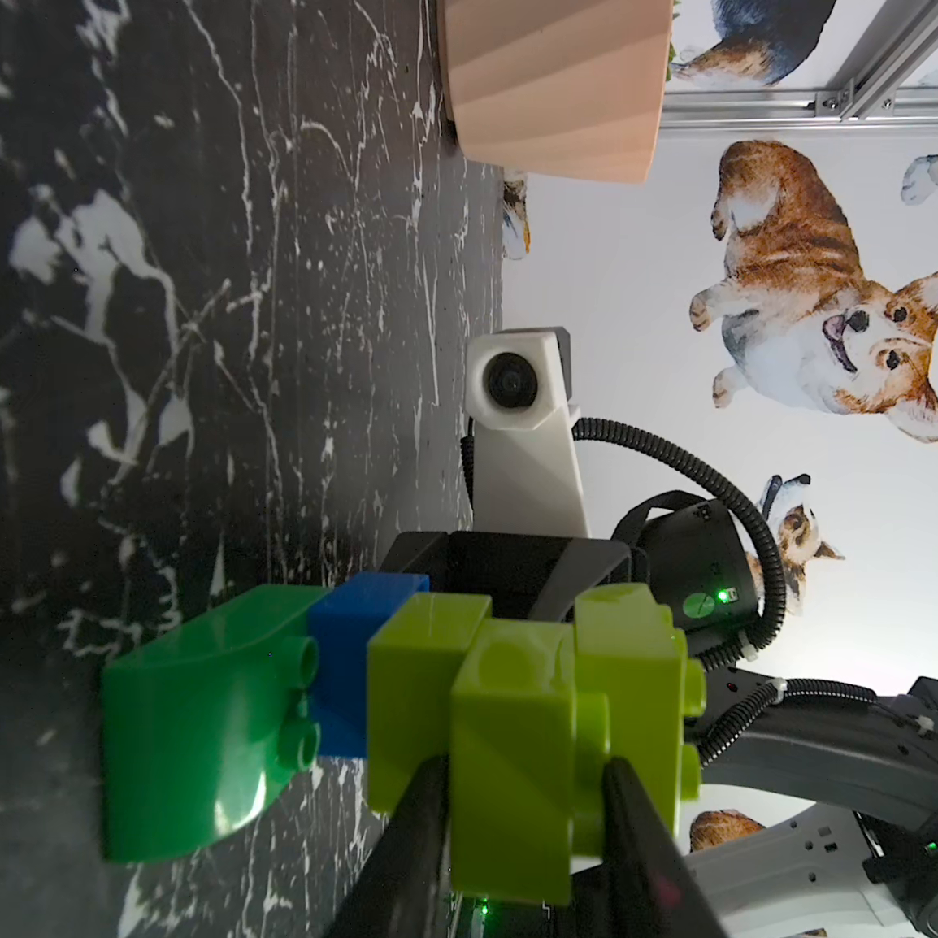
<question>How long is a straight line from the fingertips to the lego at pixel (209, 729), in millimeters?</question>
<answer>Approximately 55 mm.</answer>
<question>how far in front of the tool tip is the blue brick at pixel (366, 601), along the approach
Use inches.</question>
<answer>Approximately 1.3 in.</answer>
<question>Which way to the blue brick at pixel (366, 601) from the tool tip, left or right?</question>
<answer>Left.</answer>
